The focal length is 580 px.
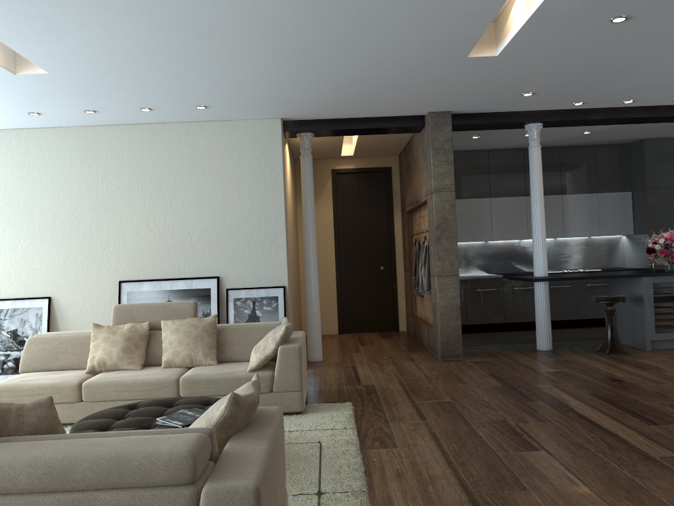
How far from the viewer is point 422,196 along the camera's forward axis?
304 inches

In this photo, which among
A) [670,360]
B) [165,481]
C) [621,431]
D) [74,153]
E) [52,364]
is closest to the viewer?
[165,481]

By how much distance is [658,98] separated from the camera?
22.6 feet

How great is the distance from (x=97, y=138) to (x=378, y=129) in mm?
3411

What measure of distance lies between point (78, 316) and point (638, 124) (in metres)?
7.90

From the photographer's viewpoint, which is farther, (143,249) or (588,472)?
(143,249)

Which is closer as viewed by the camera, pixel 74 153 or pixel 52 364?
pixel 52 364

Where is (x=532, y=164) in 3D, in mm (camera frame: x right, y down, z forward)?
(2506, -1137, 7495)

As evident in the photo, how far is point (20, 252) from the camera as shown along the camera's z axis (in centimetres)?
692

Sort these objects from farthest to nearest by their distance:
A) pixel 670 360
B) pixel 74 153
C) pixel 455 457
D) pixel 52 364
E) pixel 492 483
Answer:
pixel 74 153 > pixel 670 360 > pixel 52 364 > pixel 455 457 > pixel 492 483

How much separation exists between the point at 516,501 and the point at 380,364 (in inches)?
159

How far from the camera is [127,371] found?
5.03 m

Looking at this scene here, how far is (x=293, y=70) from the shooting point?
17.3 feet

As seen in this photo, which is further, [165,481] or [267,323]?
[267,323]

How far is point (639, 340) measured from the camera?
7240 millimetres

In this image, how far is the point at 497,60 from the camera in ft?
17.2

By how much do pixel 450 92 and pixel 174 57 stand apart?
2918 mm

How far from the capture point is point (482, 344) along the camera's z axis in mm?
8163

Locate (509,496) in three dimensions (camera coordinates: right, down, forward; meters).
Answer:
(0.90, 1.27, 3.04)

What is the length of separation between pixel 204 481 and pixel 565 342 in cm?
704

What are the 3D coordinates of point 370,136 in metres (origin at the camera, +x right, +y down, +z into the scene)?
(0.48, -1.65, 8.31)

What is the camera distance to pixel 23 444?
77.4 inches

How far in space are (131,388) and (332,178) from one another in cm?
591
